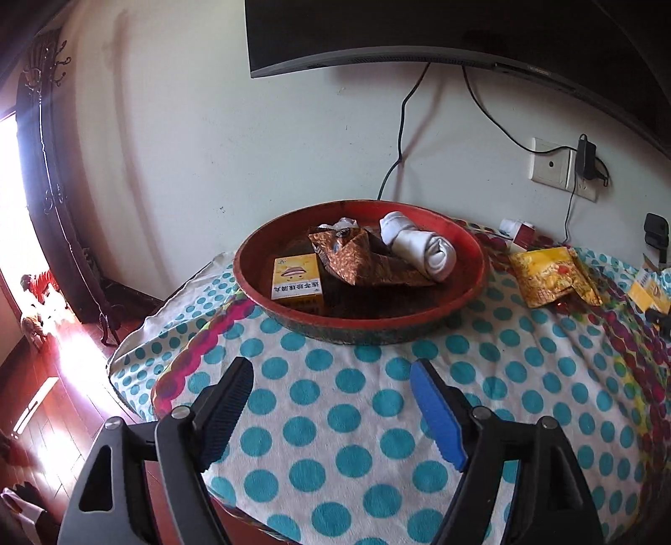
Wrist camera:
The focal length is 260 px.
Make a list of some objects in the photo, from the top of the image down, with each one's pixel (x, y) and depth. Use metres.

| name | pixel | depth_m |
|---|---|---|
| rolled white cloth | [430, 253] | 0.271 |
| brown snack bag | [355, 255] | 0.246 |
| yellow medicine box | [296, 284] | 0.263 |
| red round tray | [393, 315] | 0.263 |

